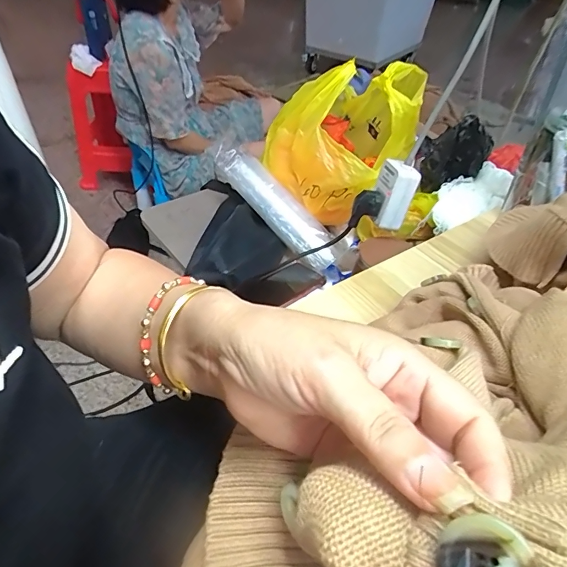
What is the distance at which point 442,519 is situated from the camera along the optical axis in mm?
133

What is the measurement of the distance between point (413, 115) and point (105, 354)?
0.56 metres

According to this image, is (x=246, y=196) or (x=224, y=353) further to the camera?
(x=246, y=196)

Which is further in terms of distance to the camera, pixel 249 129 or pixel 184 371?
pixel 249 129

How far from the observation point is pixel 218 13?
4.468 ft

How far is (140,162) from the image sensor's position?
151.1 centimetres

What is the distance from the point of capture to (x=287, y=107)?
0.83m

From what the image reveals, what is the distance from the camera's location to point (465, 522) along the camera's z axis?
123 mm

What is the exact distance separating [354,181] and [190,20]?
0.98m

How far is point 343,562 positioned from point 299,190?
690 millimetres

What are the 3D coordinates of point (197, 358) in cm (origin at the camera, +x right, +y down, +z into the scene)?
(-4.4, 3.8, 21.6)

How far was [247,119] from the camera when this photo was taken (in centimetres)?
159.6

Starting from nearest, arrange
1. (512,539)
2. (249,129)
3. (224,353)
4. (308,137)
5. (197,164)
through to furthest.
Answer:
(512,539) < (224,353) < (308,137) < (197,164) < (249,129)

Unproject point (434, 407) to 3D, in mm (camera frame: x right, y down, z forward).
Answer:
(58, 48, 165)

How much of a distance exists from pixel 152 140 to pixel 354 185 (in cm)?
83.9

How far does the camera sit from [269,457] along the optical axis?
8.46 inches

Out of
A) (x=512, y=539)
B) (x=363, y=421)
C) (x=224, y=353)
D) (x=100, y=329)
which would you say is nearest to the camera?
(x=512, y=539)

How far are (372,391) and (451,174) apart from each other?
64.9 cm

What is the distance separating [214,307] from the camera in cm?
20.8

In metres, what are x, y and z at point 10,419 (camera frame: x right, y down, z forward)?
(-0.119, 0.059, 0.186)

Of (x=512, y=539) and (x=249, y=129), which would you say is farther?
(x=249, y=129)

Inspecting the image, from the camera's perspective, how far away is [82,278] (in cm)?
30.2

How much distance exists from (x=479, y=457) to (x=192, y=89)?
1.39 m
